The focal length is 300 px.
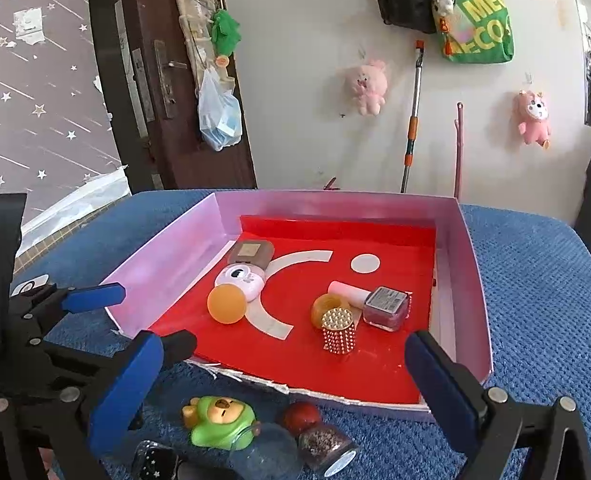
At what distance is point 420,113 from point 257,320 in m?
1.21

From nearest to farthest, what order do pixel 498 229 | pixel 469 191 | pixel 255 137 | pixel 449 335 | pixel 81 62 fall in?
pixel 449 335, pixel 498 229, pixel 81 62, pixel 469 191, pixel 255 137

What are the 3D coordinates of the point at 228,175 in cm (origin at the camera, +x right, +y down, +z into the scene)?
(-29.9, -29.4, 128.1)

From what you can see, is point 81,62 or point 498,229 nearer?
point 498,229

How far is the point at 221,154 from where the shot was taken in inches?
46.83

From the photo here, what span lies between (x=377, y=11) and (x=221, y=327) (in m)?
1.33

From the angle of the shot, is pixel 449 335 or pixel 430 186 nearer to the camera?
pixel 449 335

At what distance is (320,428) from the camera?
0.15 meters

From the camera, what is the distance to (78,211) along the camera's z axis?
0.66 meters

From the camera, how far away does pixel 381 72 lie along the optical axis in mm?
1056

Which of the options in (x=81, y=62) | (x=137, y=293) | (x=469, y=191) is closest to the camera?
(x=137, y=293)

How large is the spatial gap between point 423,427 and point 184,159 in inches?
37.04

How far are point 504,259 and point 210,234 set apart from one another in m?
0.39

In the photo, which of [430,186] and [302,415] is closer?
[302,415]

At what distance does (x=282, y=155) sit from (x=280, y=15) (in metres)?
0.75

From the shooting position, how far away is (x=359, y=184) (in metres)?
1.44

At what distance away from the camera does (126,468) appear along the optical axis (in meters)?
0.14

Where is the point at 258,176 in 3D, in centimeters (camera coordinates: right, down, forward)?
(-21.0, -36.6, 164.6)

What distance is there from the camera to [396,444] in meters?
0.15

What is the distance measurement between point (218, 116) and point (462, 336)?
3.187 feet

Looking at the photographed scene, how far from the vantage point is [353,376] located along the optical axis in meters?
0.20

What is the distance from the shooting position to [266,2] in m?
1.06

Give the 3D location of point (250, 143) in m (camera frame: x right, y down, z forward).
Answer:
(-0.245, -0.530, 1.547)
